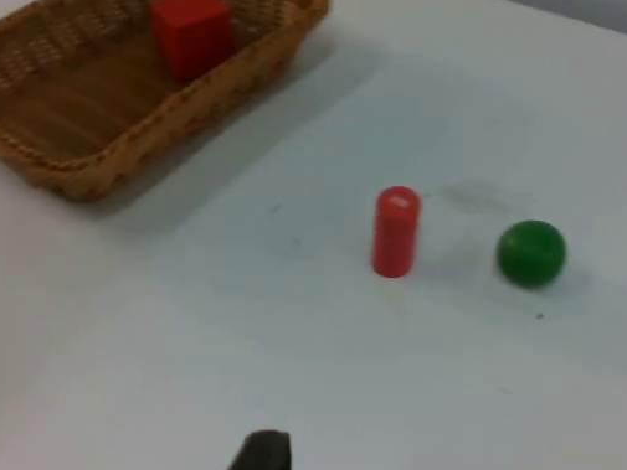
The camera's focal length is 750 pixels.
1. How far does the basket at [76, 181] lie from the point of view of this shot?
19.8 inches
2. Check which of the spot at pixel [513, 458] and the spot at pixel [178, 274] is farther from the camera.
The spot at pixel [178, 274]
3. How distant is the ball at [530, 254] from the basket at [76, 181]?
11.7 inches
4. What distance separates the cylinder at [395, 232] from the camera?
18.7 inches
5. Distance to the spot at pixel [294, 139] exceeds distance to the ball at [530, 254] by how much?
5.1 inches
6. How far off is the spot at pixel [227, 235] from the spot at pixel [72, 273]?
4.2 inches
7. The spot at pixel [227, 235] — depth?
21.1 inches
